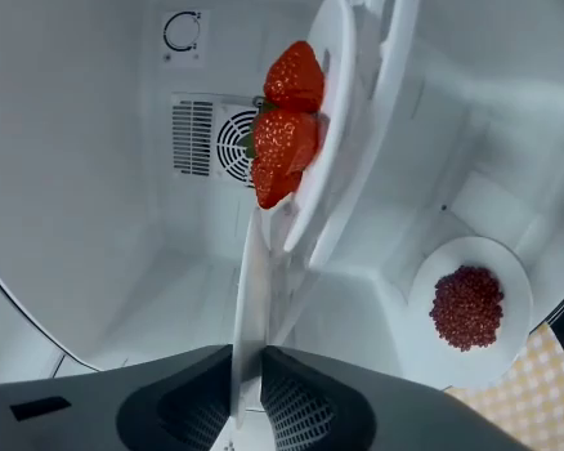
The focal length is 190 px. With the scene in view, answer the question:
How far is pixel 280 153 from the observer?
0.082 meters

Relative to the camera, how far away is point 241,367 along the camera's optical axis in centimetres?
8.3

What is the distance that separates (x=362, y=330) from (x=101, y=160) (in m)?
0.369

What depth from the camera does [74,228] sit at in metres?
0.109

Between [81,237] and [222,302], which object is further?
[222,302]

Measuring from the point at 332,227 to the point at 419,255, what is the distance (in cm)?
25.1

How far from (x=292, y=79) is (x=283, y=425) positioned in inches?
6.49

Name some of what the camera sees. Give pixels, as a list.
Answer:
- white plate (253, 289)

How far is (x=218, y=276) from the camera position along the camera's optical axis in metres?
0.265

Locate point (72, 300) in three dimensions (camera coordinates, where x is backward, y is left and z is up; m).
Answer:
(-0.105, 0.186, -0.062)

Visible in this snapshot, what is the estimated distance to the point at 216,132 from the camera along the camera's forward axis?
202 mm

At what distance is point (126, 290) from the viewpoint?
18.1 centimetres

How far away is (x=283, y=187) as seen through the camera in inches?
3.96

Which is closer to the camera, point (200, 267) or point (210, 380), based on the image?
point (210, 380)

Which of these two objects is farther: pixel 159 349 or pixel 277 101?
pixel 159 349

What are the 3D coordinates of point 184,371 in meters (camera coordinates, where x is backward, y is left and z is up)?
(-0.055, 0.035, -0.055)

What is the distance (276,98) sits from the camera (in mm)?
85
